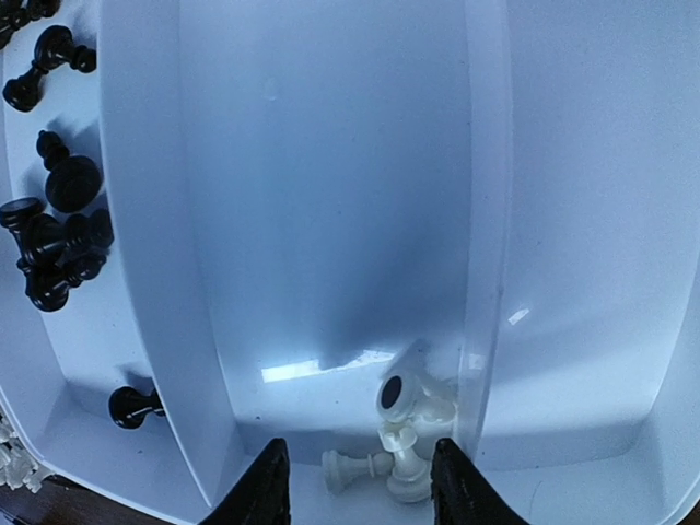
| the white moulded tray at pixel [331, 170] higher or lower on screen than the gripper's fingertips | higher |
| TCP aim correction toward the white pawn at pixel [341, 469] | 6 millimeters to the left, 26 millimeters down |
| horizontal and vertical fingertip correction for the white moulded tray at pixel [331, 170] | 8 millimeters to the left, 71 millimeters up |
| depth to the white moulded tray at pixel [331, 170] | 92 millimeters |
